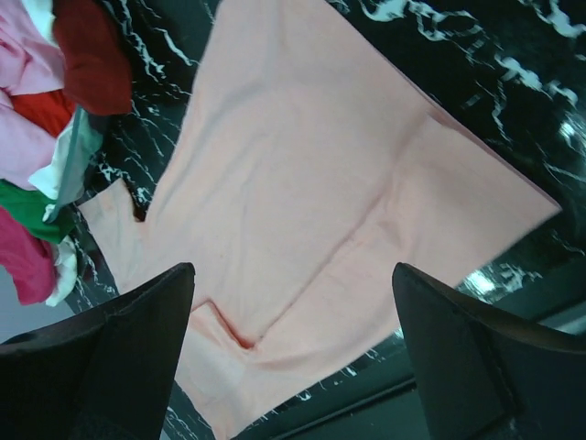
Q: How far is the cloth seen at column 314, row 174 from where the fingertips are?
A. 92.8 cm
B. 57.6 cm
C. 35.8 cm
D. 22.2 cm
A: D.
